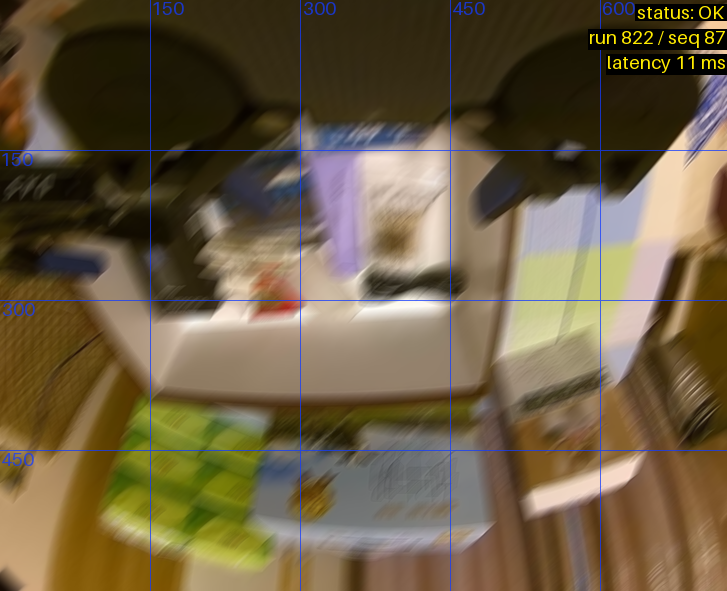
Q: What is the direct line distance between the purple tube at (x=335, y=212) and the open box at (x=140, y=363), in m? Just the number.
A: 0.253
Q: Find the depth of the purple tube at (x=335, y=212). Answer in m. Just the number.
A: 0.269
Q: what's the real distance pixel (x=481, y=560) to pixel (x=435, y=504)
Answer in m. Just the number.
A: 0.892
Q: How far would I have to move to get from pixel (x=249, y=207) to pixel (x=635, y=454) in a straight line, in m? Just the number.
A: 0.379
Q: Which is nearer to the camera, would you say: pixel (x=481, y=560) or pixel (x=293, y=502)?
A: pixel (x=293, y=502)
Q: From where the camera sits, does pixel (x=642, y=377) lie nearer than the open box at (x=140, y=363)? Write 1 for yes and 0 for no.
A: 0
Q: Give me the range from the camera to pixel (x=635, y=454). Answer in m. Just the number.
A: 0.233
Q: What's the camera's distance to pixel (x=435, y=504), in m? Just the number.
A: 0.320
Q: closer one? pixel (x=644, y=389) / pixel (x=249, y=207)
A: pixel (x=249, y=207)
